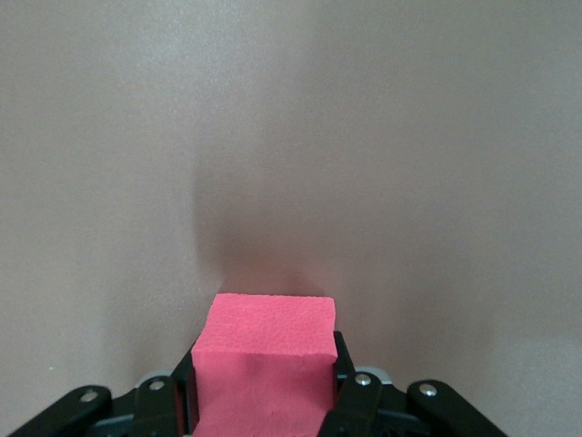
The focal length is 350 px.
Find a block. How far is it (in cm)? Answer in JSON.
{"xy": [265, 354], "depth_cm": 12.7}
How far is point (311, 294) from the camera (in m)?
0.186
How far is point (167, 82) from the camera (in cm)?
16.1
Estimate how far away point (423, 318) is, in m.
0.192
